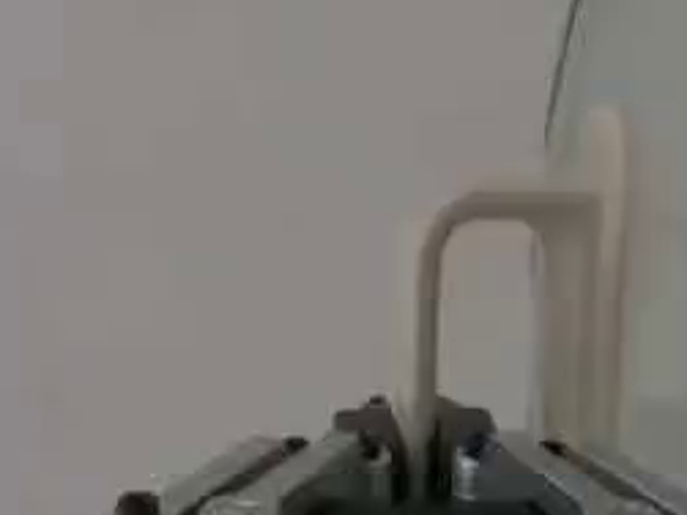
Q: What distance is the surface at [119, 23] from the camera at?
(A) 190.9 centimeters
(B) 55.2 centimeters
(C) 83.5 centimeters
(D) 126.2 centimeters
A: (B)
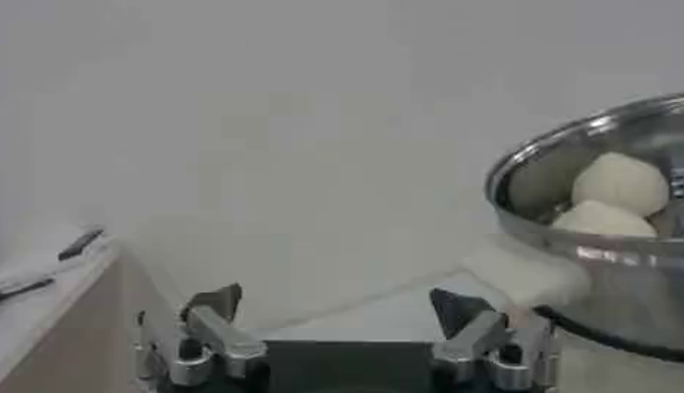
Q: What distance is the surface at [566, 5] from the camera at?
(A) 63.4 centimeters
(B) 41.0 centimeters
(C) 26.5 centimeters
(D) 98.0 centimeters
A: (A)
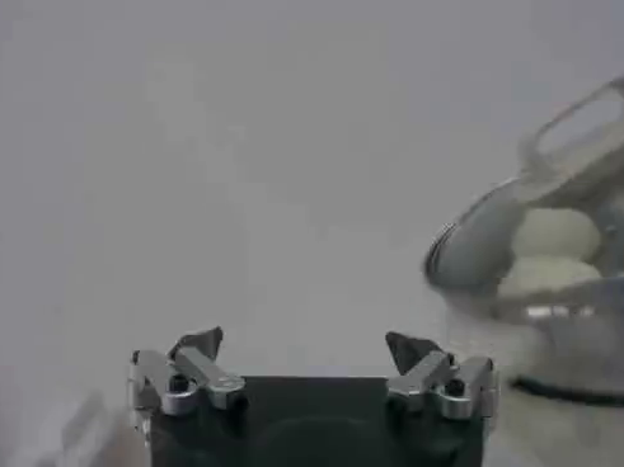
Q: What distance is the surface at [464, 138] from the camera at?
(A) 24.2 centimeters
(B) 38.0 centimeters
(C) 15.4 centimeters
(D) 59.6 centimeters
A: (D)
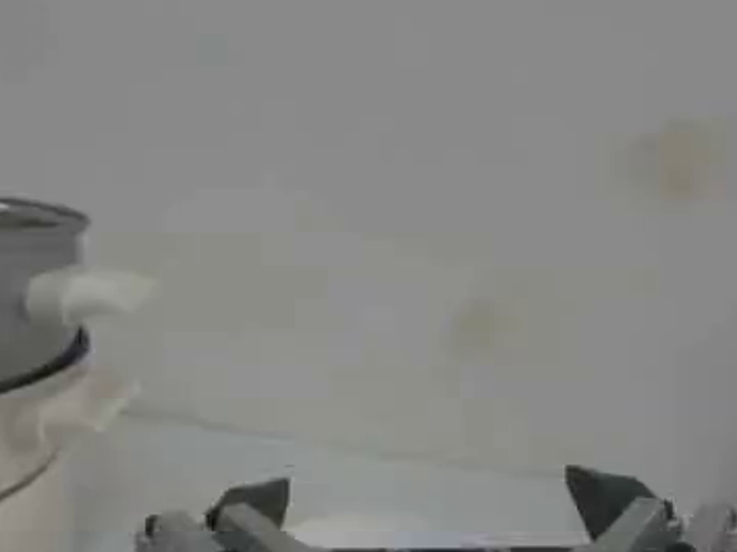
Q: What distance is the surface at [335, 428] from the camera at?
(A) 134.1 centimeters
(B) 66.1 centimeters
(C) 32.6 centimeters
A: (B)
